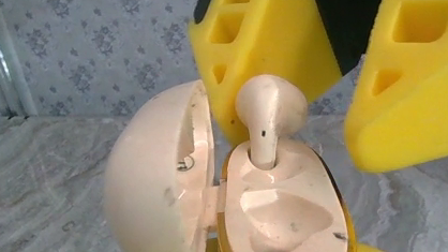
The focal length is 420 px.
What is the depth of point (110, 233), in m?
0.414
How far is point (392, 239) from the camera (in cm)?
38.7
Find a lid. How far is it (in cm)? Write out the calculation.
Pixel: (160, 168)
Opposite edges: (105, 181), (212, 177)
Apparent span = √((212 - 105)² + (181 - 177)²) = 107 px
Actual span ≈ 1.8 cm
Distance = focal length · actual span / apparent span = 420 · 1.8 / 107 = 7.1 cm
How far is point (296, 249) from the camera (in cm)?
6.4
